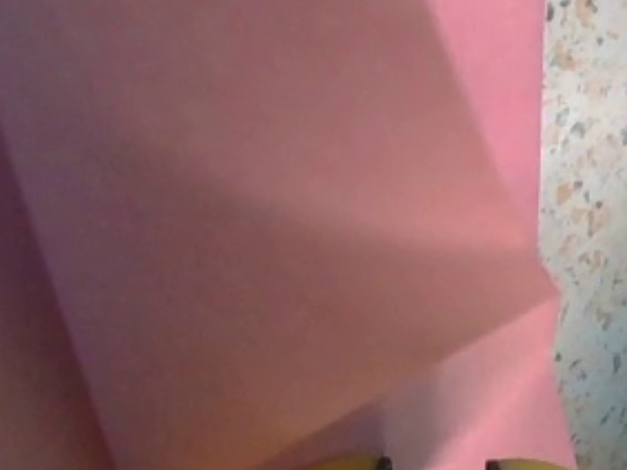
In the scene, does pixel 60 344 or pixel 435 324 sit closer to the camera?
pixel 60 344

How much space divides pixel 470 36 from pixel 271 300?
33 mm

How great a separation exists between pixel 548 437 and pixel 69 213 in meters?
0.079

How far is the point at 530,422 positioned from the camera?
0.376ft

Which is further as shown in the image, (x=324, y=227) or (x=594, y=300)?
(x=594, y=300)

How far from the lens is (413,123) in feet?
0.280

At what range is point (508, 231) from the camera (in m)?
0.100

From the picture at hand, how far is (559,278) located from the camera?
0.360 feet

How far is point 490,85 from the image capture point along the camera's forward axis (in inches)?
3.56

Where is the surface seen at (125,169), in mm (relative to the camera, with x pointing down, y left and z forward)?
(-5, 14, 68)

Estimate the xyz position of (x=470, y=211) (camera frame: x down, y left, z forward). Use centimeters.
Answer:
(-0.3, -1.8, 9.5)

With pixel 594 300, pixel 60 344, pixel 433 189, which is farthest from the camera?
pixel 594 300

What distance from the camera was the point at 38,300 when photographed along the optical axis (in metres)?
0.067

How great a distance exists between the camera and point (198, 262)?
7.5cm

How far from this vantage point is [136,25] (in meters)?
0.065

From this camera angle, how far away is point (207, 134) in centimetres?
7.2

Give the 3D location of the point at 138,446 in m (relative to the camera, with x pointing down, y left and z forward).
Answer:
(0.018, 0.014, 0.076)

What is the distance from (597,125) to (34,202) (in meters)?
0.070

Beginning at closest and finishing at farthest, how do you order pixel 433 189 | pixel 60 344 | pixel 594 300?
pixel 60 344, pixel 433 189, pixel 594 300

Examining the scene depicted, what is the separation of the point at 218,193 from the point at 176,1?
0.054ft

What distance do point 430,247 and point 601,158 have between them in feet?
0.101

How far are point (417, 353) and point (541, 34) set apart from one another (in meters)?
0.038

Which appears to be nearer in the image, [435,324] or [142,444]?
[142,444]
